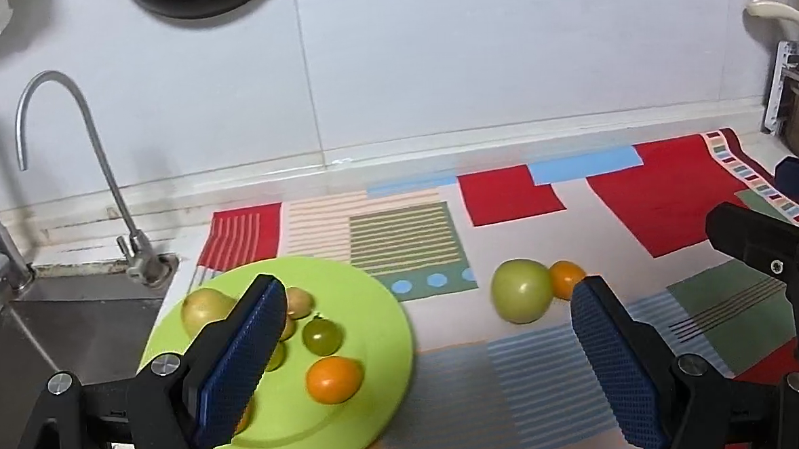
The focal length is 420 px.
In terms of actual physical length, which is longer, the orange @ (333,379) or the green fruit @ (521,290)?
the green fruit
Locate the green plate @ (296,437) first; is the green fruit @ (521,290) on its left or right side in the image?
right
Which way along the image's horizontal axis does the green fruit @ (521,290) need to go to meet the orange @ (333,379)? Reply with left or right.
left
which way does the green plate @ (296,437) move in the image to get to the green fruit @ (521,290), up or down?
up
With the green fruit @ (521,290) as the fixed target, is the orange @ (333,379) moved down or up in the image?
up
